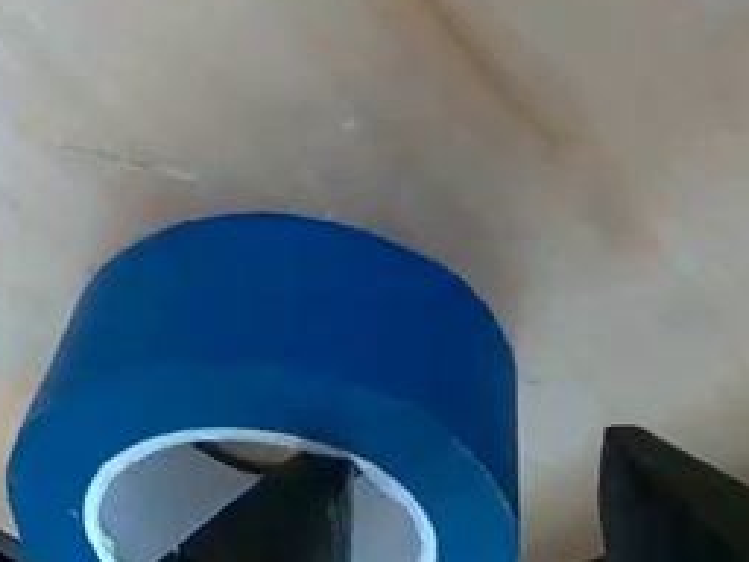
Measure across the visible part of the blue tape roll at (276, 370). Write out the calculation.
Real span: about 4.9 cm
Edges: (45, 373), (515, 483)
Span in the image = sqrt((515 - 45)^2 + (483 - 373)^2) = 483 px
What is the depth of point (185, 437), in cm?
9.4
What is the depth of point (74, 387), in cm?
9.2
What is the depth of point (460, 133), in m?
0.090
